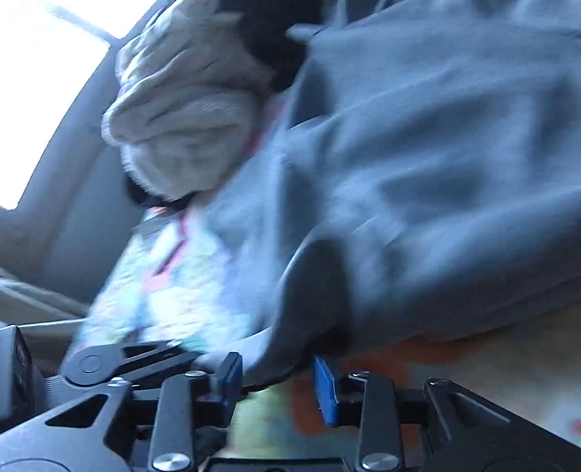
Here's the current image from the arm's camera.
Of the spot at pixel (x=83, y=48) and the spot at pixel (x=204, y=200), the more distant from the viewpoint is the spot at pixel (x=83, y=48).
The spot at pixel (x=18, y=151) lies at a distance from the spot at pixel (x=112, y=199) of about 40.6 centimetres.
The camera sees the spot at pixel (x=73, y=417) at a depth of 6.4 centimetres.
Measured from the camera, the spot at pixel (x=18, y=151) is 92.2 centimetres away.
